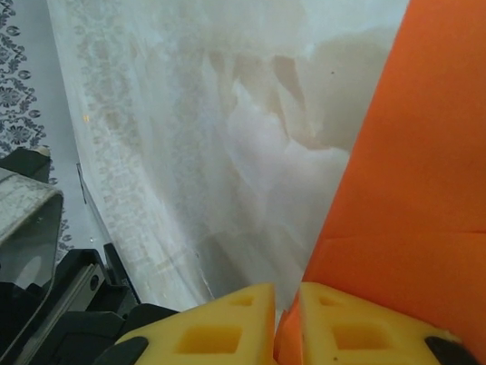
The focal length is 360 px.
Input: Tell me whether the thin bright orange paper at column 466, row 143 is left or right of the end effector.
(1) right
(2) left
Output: (1) right
